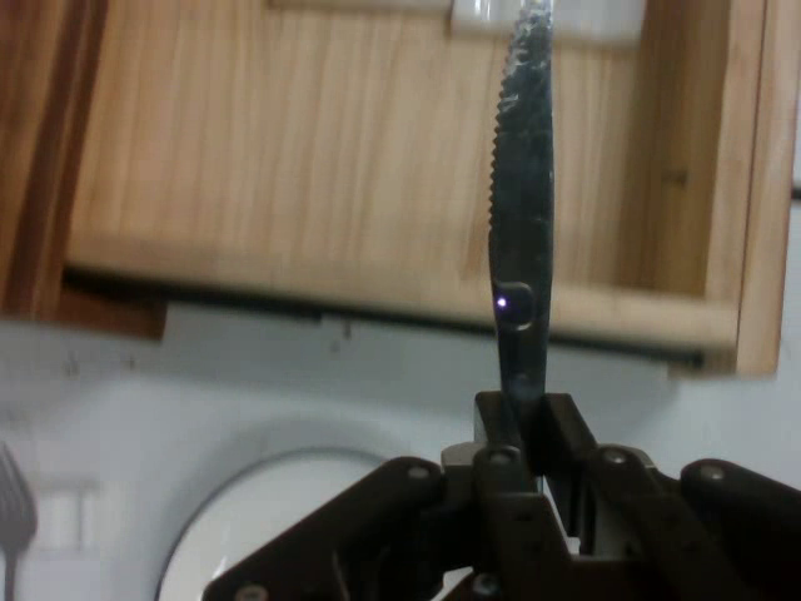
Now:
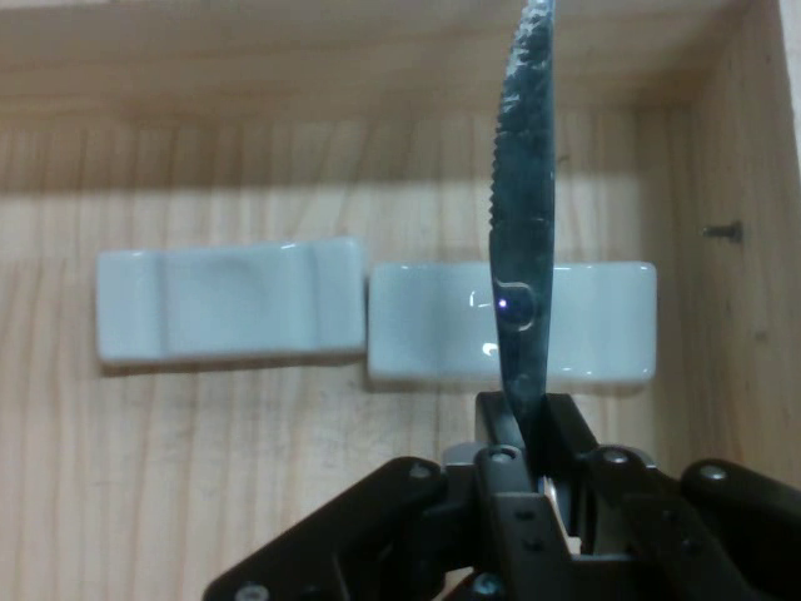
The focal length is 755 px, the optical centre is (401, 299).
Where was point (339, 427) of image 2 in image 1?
[424, 66]
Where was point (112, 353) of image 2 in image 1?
out of view
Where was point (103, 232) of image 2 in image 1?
out of view
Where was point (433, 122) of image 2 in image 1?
out of view
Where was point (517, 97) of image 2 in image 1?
moved
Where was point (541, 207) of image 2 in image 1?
moved
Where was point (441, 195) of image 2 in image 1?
out of view
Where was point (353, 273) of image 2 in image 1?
out of view
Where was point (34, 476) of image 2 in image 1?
[216, 76]
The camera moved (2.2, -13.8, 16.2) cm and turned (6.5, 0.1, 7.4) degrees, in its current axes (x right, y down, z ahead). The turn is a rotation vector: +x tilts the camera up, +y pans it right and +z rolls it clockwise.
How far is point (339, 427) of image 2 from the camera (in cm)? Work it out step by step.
Same point in image 1: (424, 66)
Lens distortion: small
Corrected for the turn = (424, 66) rotated by (-6.5, -0.1, -7.4) degrees = (398, 156)
Parallax in y = 156 - 427 = -271 px
Pixels from centre = 156 - 299 = -143 px
Depth = (focal length * move down - pixels from centre * move ahead) / parallax = (755 * (-13.8) - (-143) * 16.2) / (-271) = (-10419 - (-2316.6)) / (-271) = -8102.4 / (-271) = 29.9 cm
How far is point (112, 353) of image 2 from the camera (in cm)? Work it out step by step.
Same point in image 1: out of view, so can't triangulate
Depth ~ 30.1 cm
